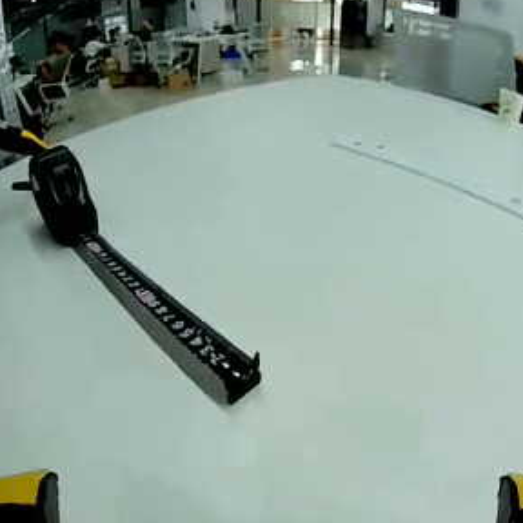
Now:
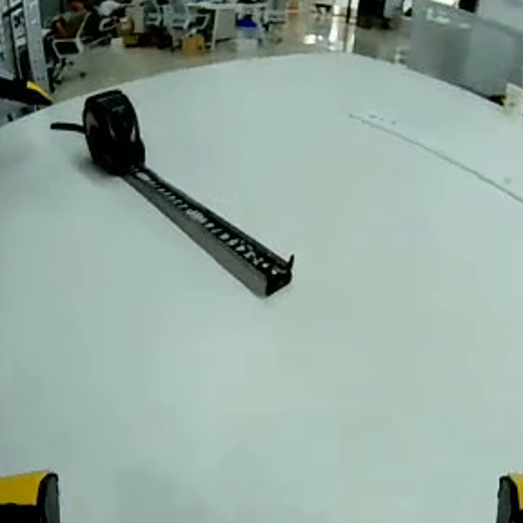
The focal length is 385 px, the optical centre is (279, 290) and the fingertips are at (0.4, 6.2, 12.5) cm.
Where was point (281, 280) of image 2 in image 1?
[245, 385]
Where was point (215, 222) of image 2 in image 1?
[168, 305]
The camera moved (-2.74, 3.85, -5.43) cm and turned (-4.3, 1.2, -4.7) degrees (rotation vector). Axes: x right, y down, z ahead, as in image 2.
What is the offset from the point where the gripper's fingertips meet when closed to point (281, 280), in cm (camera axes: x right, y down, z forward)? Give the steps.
Match in image 1: (245, 385)
Lens distortion: small
With the camera's turn undone = (245, 385) rotated by (4.3, -1.2, 4.7) degrees = (231, 352)
Parallax in y = 352 − 280 = 72 px
Pixels from centre = 352 − 290 = 62 px
Depth = (focal length × move down − pixels from centre × move ahead) / parallax = (385 × 3.85 − 62 × (-5.43)) / 72 = (1482.25 − (-336.66)) / 72 = 1818.91 / 72 = 25.3 cm
Right of the camera = (x − centre x) × depth / focal length = (281 − 279) × 25.3 / 385 = 0.1 cm
Down from the camera = (y − centre y) × depth / focal length = (280 − 290) × 25.3 / 385 = -0.7 cm
Offset = (right, down, depth) − fingertips = (0.1, -0.7, 25.3) − (0.4, 6.2, 12.5) = (-0.3, -6.9, 12.8) cm
Would closing now pinch that exact spot? no
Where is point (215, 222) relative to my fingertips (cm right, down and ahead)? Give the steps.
Match in image 1: (168, 305)
Lens distortion: small
With the camera's turn undone = (168, 305) rotated by (4.3, -1.2, 4.7) degrees = (159, 267)
Parallax in x = 159 − 215 = -56 px
Pixels from centre = 159 − 279 = -120 px
Depth = (focal length × move right − pixels from centre × move ahead) / parallax = (385 × (-2.74) − (-120) × (-5.43)) / (-56) = (-1054.9 − 651.6) / (-56) = -1706.5 / (-56) = 30.5 cm
Right of the camera = (x − centre x) × depth / focal length = (215 − 279) × 30.5 / 385 = -5.1 cm
Down from the camera = (y − centre y) × depth / focal length = (222 − 290) × 30.5 / 385 = -5.4 cm
Offset = (right, down, depth) − fingertips = (-5.1, -5.4, 30.5) − (0.4, 6.2, 12.5) = (-5.5, -11.6, 18.0) cm
Would closing now pinch that exact spot? no
